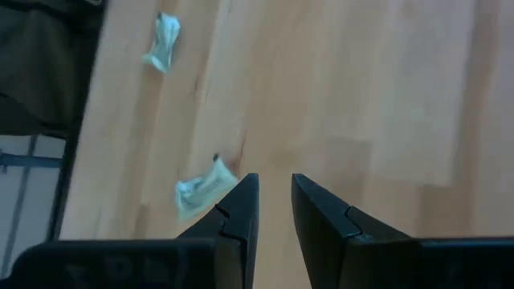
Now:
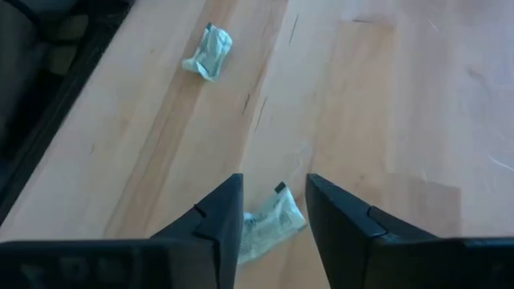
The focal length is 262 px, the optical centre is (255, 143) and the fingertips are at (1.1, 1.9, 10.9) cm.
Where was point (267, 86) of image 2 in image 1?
[209, 67]
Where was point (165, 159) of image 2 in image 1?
[144, 141]
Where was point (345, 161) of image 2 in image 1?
[272, 129]
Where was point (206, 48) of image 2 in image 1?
[159, 39]
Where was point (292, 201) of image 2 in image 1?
[222, 168]
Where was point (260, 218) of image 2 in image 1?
[202, 182]
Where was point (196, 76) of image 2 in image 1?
[153, 69]
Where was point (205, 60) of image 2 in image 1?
[159, 51]
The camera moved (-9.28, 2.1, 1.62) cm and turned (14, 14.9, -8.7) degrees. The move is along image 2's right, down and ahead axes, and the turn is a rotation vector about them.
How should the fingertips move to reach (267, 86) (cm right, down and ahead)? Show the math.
In image 1: (209, 67)
Lens distortion: small
Corrected for the turn = (209, 67) rotated by (-14, -14.9, 8.7) degrees = (145, 118)
Parallax in x = 145 - 267 = -122 px
Pixels from centre = 145 - 255 = -110 px
Depth = (focal length * move right - pixels from centre * move ahead) / parallax = (262 * (-9.28) - (-110) * 1.62) / (-122) = (-2431.36 - (-178.2)) / (-122) = -2253.16 / (-122) = 18.5 cm
Right of the camera = (x - centre x) * depth / focal length = (267 - 255) * 18.5 / 262 = 0.8 cm
Down from the camera = (y - centre y) * depth / focal length = (86 - 143) * 18.5 / 262 = -4.0 cm
Offset = (right, down, depth) - fingertips = (0.8, -4.0, 18.5) - (1.1, 1.9, 10.9) = (-0.3, -5.9, 7.6) cm
Between the fingers? no
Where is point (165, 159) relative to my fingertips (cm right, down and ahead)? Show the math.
In image 1: (144, 141)
Lens distortion: small
Corrected for the turn = (144, 141) rotated by (-14, -14.9, 8.7) degrees = (44, 185)
Parallax in x = 44 - 165 = -121 px
Pixels from centre = 44 - 255 = -211 px
Depth = (focal length * move right - pixels from centre * move ahead) / parallax = (262 * (-9.28) - (-211) * 1.62) / (-121) = (-2431.36 - (-341.82)) / (-121) = -2089.54 / (-121) = 17.3 cm
Right of the camera = (x - centre x) * depth / focal length = (165 - 255) * 17.3 / 262 = -5.9 cm
Down from the camera = (y - centre y) * depth / focal length = (159 - 143) * 17.3 / 262 = 1.1 cm
Offset = (right, down, depth) - fingertips = (-5.9, 1.1, 17.3) - (1.1, 1.9, 10.9) = (-7.0, -0.8, 6.4) cm
Between the fingers? no
